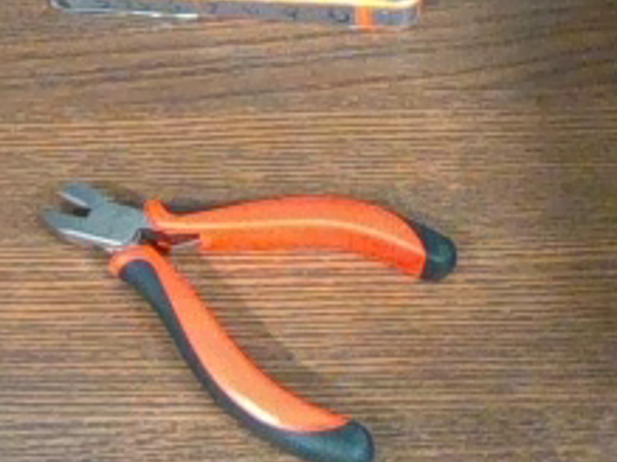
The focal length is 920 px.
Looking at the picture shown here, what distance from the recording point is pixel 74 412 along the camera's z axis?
0.23 m

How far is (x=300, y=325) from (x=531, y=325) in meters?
0.06

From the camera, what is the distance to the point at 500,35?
11.57 inches

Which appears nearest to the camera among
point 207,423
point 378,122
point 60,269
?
point 207,423

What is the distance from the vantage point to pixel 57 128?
0.894 feet

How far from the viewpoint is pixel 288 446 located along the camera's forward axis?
21.7cm

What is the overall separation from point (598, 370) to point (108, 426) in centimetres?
12.3

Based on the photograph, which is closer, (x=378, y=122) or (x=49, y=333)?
(x=49, y=333)

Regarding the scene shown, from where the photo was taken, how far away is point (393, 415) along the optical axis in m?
0.23

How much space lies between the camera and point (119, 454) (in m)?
0.22

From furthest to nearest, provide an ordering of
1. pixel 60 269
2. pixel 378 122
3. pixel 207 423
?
pixel 378 122, pixel 60 269, pixel 207 423

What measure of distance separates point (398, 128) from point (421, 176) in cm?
1.8

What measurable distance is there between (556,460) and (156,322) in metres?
0.10

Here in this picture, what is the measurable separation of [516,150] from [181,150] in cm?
9.7

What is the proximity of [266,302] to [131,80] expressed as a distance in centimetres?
8.8

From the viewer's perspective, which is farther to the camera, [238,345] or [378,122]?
[378,122]

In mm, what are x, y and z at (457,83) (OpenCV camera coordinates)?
(45, -45, 284)

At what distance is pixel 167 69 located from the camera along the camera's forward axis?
0.28 meters

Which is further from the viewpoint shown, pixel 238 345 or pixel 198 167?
pixel 198 167

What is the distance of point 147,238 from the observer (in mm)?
244

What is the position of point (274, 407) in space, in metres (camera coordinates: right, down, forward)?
(-0.008, 0.041, 0.217)

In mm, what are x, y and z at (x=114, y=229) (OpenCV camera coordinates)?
(-52, 0, 243)

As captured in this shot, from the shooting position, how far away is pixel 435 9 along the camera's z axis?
29.9 cm
